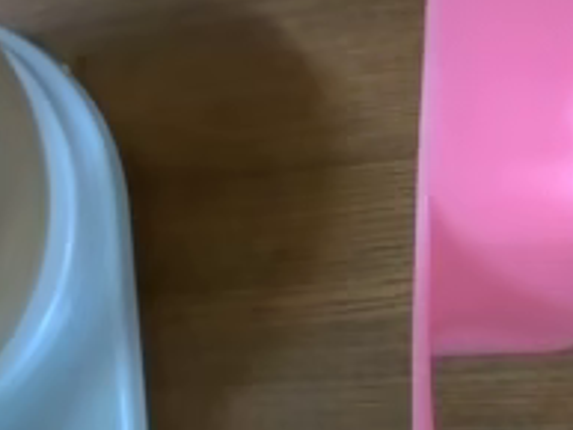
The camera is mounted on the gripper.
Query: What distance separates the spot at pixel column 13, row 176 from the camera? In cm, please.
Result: 26.4
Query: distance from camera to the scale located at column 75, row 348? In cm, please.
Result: 32.2
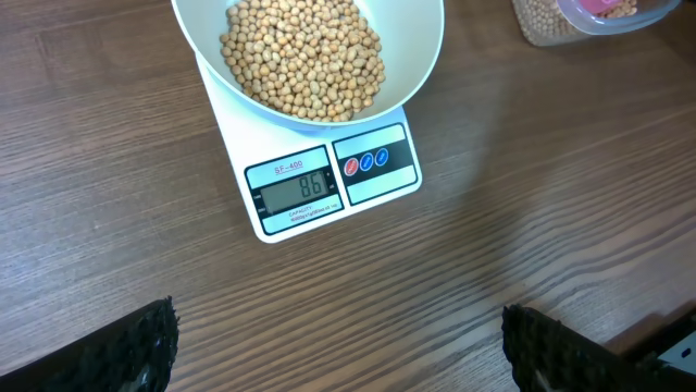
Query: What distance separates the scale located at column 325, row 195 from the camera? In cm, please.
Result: 28.9
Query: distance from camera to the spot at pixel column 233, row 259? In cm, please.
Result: 27.9
